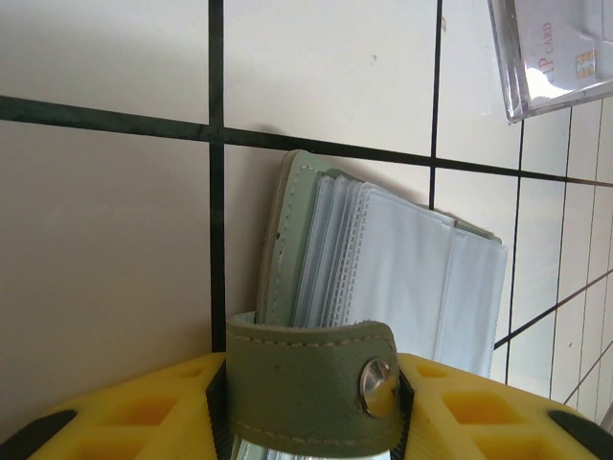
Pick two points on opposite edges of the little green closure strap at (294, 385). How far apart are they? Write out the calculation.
Real span ≈ 3.5 cm
Edges: (227, 381), (396, 393)
Span in the image = √((396 - 227)² + (393 - 381)²) = 169 px
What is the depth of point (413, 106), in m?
0.144
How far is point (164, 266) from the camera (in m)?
0.084
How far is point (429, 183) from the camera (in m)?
0.156
